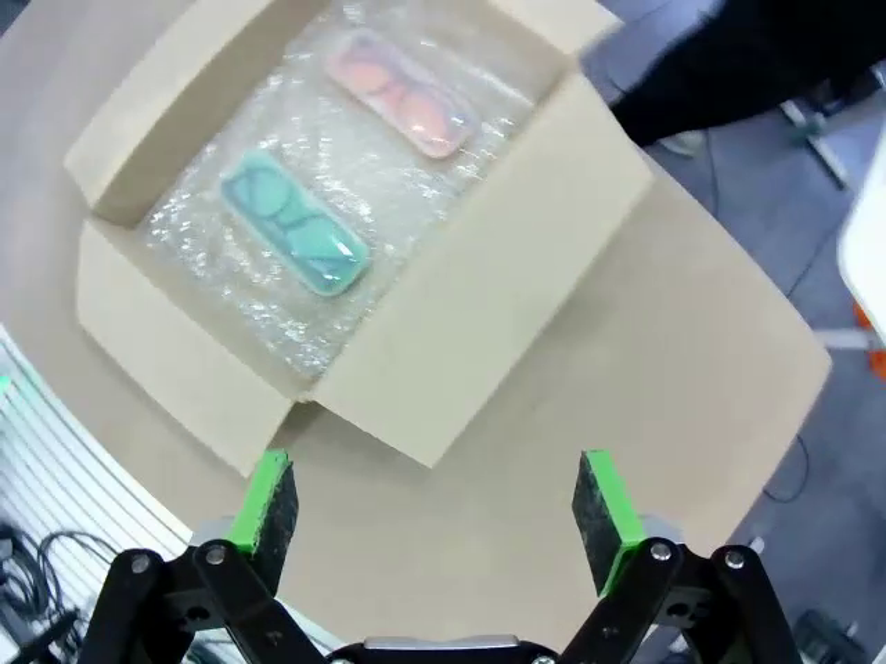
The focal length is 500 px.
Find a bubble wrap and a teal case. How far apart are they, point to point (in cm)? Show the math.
Bubble wrap: pixel (392, 192), depth ~ 44.4 cm
Teal case: pixel (324, 252), depth ~ 42.3 cm
Difference across the image ~ 8.2 cm
Depth difference = 44.4 - 42.3 = 2.1 cm
Distance = sqrt(difference across the image**2 + depth difference**2) = sqrt(8.2**2 + 2.1**2) = 8.5 cm
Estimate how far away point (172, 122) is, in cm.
36.3
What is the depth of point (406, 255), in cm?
44.6
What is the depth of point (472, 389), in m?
0.414
